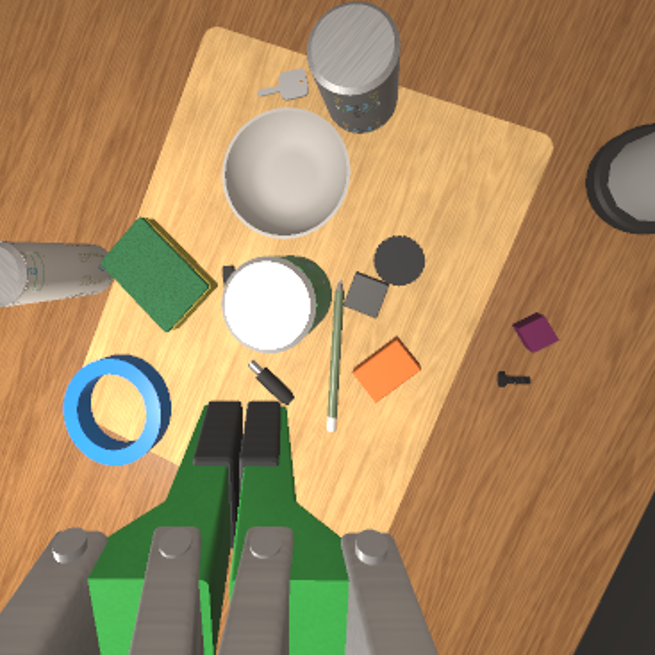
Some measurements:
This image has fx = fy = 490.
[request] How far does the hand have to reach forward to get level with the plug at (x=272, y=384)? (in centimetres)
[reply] 31.4cm
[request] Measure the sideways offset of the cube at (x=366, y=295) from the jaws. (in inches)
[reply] right 3.0in
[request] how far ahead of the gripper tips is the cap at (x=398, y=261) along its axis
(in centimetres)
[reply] 32.1cm
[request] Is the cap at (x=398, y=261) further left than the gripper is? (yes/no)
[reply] no
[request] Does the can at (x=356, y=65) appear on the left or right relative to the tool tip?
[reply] right
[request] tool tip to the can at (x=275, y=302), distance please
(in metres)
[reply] 0.260m
